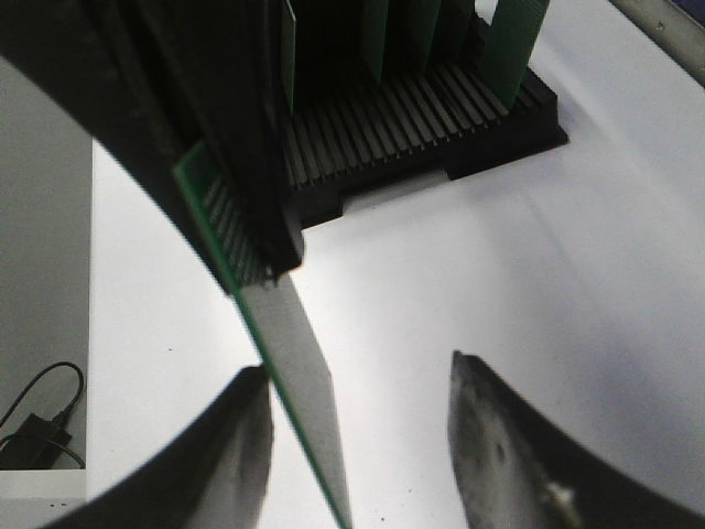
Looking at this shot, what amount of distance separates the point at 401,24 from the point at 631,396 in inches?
12.48

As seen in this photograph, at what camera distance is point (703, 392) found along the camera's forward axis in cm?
29.0

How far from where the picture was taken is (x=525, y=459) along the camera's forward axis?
0.247ft

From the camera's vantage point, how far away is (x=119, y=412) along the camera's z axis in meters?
0.343

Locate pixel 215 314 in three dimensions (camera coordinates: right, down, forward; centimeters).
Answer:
(-9.2, 4.3, 37.3)

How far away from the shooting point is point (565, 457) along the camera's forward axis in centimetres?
7.5

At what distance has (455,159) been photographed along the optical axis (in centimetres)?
39.4

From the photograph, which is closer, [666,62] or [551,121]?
[551,121]

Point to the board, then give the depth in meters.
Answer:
(294, 363), 0.110 meters

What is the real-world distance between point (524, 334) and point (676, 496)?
0.107 m

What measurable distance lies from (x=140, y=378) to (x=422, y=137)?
0.821 feet

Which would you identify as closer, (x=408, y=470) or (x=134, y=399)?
(x=408, y=470)

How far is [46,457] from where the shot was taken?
1.075 metres

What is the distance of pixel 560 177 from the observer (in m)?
0.386

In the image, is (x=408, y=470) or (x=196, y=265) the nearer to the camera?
(x=408, y=470)

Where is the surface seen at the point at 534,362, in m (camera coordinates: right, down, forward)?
(0.108, 0.064, 0.315)

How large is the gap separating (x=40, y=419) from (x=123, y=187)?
88.5cm

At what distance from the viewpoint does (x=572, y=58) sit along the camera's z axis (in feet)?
1.486
